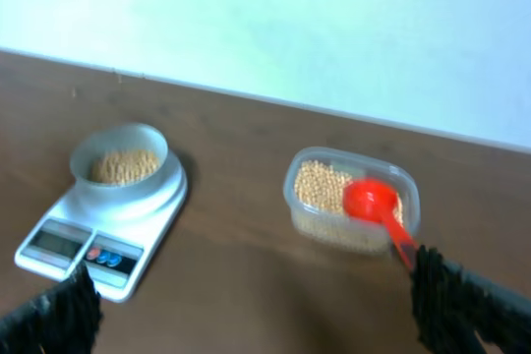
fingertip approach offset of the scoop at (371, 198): 27.0 centimetres
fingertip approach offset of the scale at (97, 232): 25.2 centimetres
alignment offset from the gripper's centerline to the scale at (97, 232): left by 18.2 centimetres, down by 15.4 centimetres
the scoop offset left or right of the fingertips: right by 15.2 centimetres
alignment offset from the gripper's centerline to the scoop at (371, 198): right by 15.2 centimetres, down by 11.5 centimetres
